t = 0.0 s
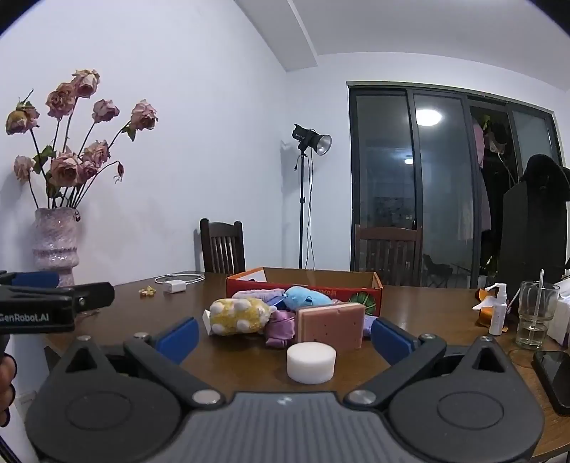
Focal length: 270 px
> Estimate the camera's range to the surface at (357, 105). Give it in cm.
About 214.2 cm.
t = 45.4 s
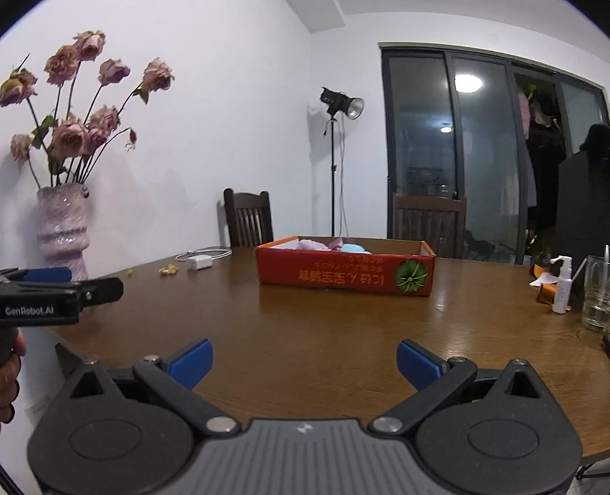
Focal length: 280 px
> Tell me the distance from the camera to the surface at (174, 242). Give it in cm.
The surface at (174, 242) sits about 91.2 cm away.
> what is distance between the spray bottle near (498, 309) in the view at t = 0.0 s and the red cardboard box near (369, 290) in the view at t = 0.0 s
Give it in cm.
Roughly 26.1 cm in a straight line.
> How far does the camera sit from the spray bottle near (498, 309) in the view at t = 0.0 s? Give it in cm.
About 36.3 cm.
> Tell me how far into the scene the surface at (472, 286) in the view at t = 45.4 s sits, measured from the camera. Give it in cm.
It's 51.4 cm away.
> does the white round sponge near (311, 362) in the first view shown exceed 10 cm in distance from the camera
Yes.
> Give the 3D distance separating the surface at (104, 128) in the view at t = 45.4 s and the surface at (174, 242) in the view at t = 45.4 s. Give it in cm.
They're about 54.3 cm apart.
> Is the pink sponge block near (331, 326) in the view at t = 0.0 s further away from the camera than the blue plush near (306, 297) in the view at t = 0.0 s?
No.
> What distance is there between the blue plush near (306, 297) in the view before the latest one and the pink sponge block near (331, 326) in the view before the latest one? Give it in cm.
Close to 8.6 cm.
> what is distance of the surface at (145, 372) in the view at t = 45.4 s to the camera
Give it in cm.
It's roughly 7.3 cm from the lens.
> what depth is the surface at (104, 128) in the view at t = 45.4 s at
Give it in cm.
40.2 cm.
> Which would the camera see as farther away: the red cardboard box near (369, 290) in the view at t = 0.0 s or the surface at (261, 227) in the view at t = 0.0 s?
The farther one is the surface at (261, 227) in the view at t = 0.0 s.
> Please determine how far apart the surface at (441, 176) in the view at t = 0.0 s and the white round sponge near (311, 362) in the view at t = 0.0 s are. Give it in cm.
About 232.2 cm apart.
